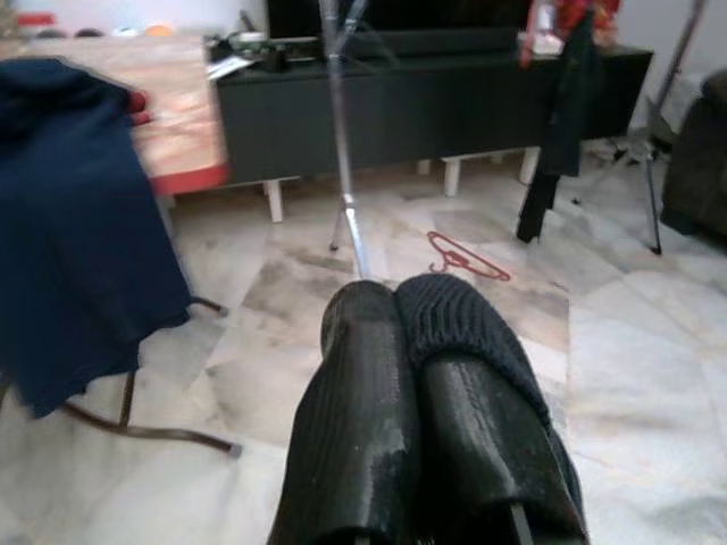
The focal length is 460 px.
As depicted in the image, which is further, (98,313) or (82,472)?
(82,472)

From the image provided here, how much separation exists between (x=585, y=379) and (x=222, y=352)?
89.7 centimetres

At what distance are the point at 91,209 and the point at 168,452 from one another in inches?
29.64

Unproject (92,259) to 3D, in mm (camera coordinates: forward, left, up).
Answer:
(363, 217, 9)

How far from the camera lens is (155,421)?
997 millimetres

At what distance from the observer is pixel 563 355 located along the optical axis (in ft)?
3.815

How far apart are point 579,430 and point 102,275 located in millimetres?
972

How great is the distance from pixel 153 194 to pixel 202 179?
0.178 feet

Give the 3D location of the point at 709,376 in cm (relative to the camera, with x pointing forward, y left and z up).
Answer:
(111.3, -83.2, -25.8)

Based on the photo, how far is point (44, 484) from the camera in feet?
2.916

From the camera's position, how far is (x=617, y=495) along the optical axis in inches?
34.51

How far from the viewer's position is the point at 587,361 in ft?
3.771

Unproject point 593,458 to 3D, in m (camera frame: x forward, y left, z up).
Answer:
(0.936, -0.463, -0.384)

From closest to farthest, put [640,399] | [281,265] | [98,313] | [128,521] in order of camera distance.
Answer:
1. [98,313]
2. [128,521]
3. [640,399]
4. [281,265]

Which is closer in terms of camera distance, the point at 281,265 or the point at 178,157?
the point at 178,157

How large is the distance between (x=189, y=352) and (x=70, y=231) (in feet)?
2.916

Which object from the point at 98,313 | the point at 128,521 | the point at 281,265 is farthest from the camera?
the point at 281,265

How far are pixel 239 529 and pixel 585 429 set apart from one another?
0.730m

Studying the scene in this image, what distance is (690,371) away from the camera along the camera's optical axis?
112.5cm

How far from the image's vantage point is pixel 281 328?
1.246 m

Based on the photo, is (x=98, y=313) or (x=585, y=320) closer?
(x=98, y=313)

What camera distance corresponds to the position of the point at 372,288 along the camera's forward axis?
90 millimetres

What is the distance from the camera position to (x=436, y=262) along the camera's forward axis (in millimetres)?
1498
